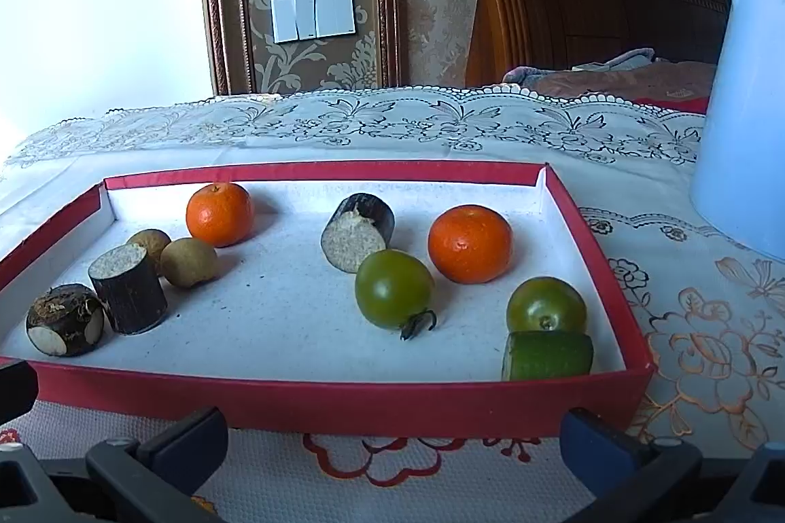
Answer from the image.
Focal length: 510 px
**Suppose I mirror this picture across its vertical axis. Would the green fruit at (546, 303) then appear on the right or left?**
left

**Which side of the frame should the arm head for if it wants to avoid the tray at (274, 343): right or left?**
right

